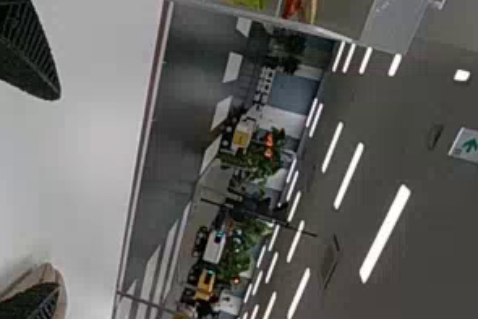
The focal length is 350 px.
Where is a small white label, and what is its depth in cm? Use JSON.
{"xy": [472, 143], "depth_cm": 265.6}
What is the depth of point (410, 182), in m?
3.873
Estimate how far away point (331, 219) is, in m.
6.321
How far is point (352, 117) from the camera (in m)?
7.118
